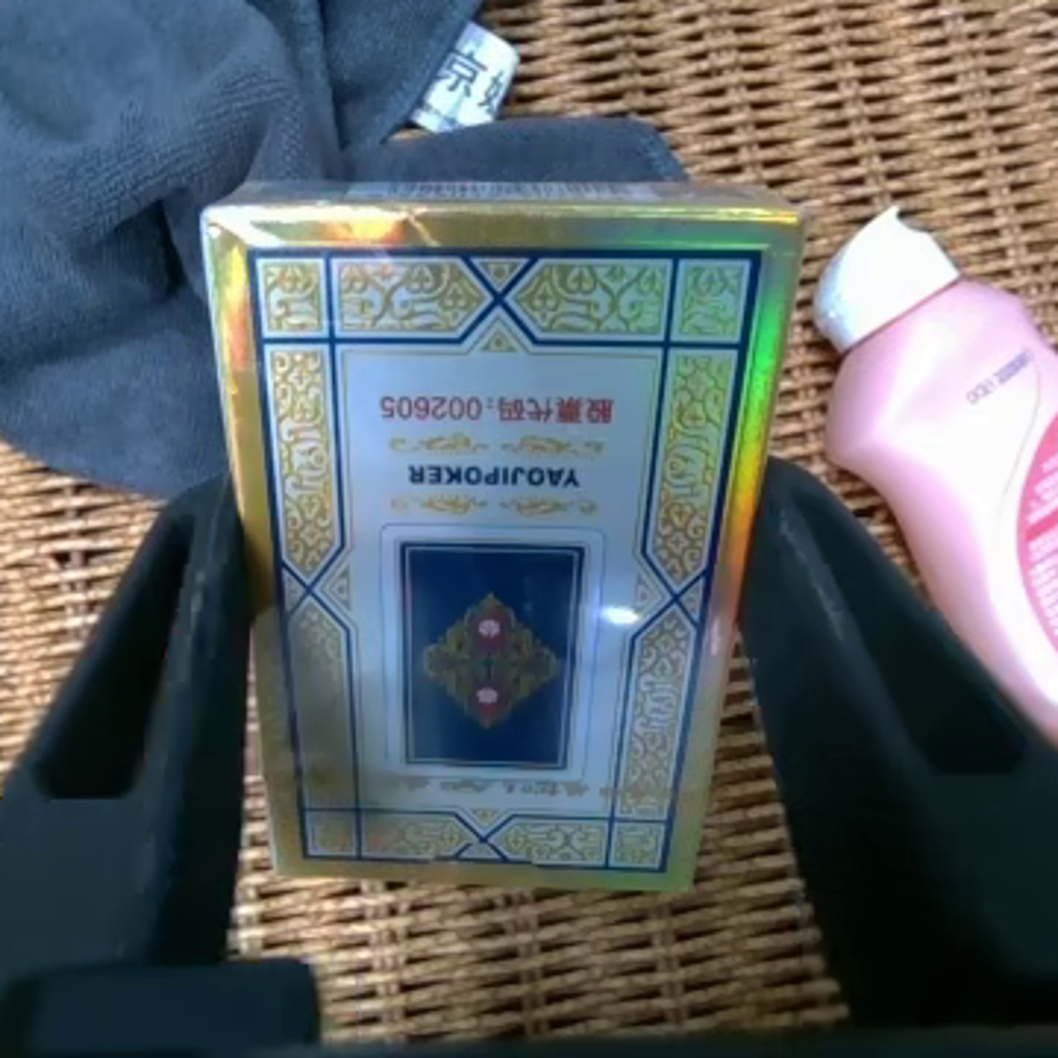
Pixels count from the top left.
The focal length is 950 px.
1. What width must the gripper clear to close on the card box @ (489, 530), in mm?
61 mm
2. How far is the card box @ (489, 530) from me, looking through this camera, in mm?
115 mm
